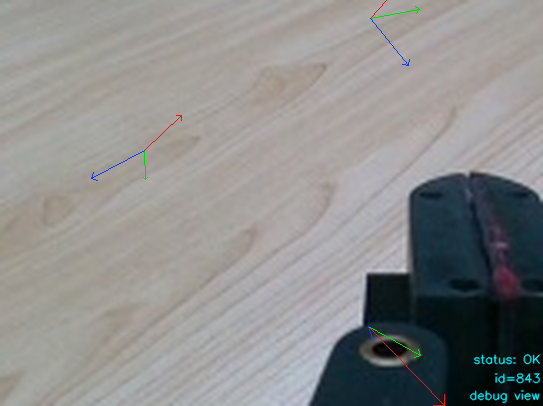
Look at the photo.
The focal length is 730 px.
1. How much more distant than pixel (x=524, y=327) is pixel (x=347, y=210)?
7.0 inches
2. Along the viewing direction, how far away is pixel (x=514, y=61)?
11.9 inches
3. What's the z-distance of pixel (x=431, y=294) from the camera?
3.1 inches
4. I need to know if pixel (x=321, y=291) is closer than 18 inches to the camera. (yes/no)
yes
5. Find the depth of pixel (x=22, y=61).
13.7 inches
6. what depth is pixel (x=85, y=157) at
11.5 inches
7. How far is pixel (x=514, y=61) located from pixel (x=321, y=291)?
5.8 inches
